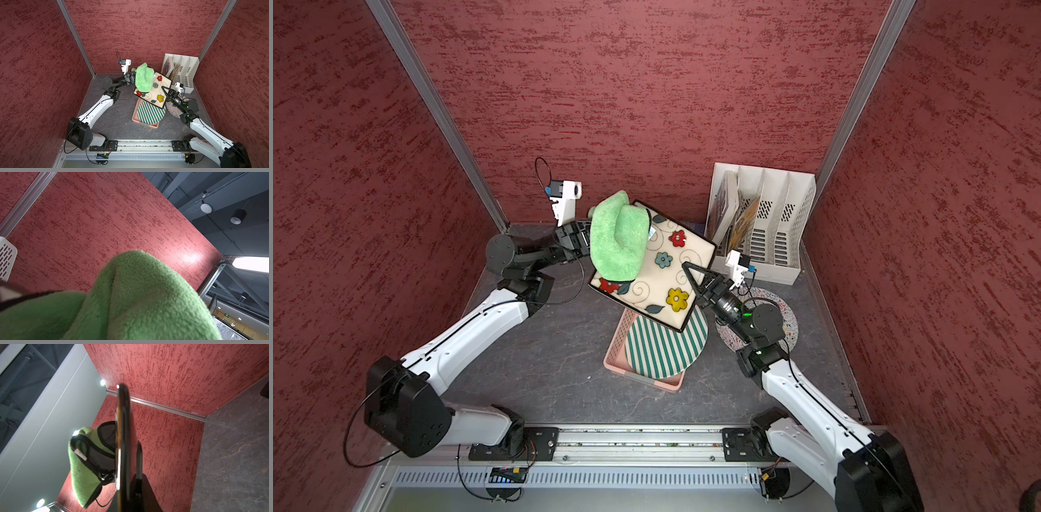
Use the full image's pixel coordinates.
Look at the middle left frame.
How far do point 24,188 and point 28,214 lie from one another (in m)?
0.11

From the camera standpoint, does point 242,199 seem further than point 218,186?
No

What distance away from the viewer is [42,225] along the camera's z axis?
659 millimetres

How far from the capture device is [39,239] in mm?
659

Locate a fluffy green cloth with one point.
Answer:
(135, 316)

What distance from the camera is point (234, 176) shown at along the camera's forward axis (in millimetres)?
1954

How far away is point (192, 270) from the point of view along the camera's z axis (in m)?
0.78

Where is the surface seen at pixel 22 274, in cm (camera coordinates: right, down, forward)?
(-55.5, 8.8, 65.2)

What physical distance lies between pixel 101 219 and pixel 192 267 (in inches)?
23.40

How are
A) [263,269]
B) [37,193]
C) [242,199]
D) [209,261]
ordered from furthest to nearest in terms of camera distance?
[242,199] > [209,261] > [37,193] > [263,269]

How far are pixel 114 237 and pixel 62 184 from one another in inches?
13.71

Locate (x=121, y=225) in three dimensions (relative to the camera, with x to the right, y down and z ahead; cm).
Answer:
(-7.1, -15.3, 71.4)

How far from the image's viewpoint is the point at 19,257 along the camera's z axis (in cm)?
64.9

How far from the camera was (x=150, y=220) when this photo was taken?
735 mm

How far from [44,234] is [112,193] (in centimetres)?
39.6

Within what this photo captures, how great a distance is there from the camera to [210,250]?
79.5 cm

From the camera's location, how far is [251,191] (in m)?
1.82
